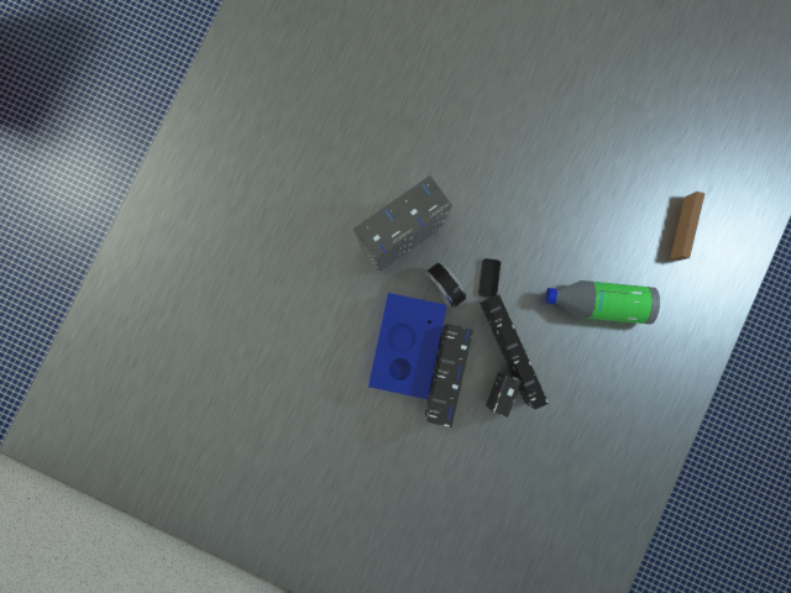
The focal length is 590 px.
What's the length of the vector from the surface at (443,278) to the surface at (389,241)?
15.9 centimeters
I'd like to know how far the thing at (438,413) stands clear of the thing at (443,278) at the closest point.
3.2 centimeters
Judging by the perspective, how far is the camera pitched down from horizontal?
87 deg
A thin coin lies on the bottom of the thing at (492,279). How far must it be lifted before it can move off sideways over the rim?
0.9 centimeters
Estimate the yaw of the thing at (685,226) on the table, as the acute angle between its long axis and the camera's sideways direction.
75 deg
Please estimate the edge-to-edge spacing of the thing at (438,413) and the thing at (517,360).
4.4 centimeters
